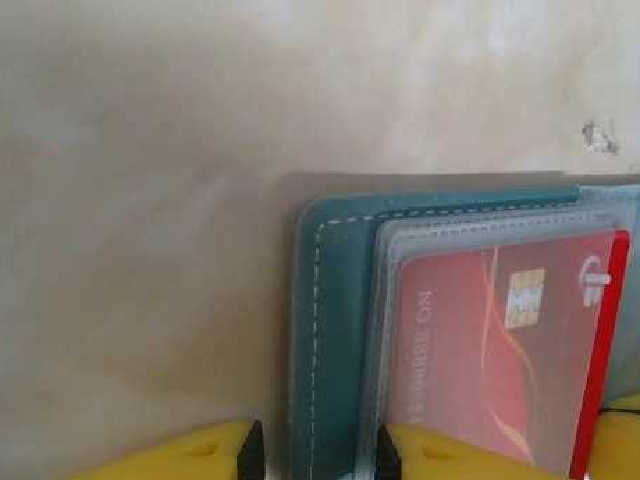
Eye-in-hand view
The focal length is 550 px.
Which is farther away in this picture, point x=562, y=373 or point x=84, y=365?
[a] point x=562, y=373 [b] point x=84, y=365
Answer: [a]
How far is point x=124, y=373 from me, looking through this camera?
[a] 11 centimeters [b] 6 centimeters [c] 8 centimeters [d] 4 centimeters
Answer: [c]
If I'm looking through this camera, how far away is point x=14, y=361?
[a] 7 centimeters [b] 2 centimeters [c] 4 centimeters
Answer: [a]
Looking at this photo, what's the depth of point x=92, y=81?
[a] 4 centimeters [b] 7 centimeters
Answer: [b]
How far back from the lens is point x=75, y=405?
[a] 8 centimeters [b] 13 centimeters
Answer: [a]
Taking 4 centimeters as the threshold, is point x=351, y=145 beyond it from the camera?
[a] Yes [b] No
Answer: [a]
